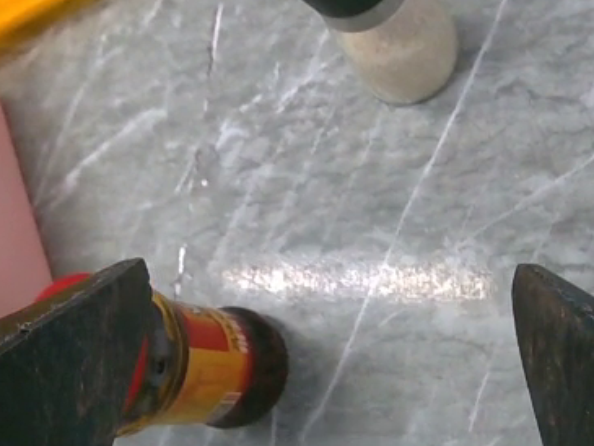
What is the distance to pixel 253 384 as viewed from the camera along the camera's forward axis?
336 mm

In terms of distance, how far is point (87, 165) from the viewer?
0.483 meters

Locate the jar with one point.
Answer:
(207, 367)

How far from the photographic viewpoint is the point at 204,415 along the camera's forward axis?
0.316m

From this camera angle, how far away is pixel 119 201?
0.459 metres

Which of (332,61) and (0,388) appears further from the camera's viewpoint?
(332,61)

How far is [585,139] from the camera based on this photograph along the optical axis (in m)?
0.320

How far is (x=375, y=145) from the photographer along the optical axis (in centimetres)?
37.6

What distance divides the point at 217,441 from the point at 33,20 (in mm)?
390

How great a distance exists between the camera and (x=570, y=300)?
0.113 meters

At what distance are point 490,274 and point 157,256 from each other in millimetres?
219

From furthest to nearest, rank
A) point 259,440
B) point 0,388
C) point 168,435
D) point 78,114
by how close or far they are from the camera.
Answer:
point 78,114 > point 168,435 > point 259,440 > point 0,388

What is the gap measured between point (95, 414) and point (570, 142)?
0.279 meters

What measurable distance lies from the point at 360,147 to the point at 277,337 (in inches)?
4.77

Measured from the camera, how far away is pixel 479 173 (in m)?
0.342

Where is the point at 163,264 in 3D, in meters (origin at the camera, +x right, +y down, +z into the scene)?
(-0.086, 0.027, 0.427)

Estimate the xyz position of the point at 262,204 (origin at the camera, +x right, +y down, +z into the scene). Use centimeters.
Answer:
(-2.1, -1.2, 40.2)
